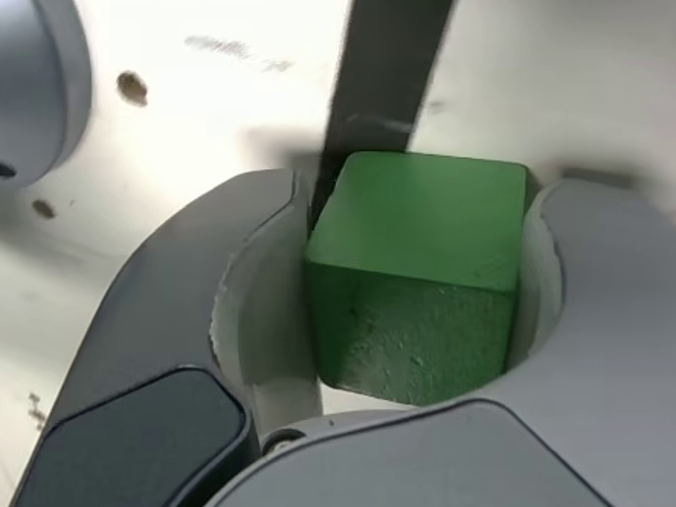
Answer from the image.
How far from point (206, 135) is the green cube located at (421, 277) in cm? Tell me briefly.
About 7.6 cm, straight-line.

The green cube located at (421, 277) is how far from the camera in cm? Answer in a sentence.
I'd say 10.6 cm.

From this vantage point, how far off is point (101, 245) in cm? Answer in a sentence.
The depth is 19.8 cm.

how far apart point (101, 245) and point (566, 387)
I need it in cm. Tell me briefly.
About 17.0 cm apart.

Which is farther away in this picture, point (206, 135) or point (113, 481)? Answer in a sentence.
Point (206, 135) is further away.

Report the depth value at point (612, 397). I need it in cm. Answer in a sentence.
I'd say 6.3 cm.

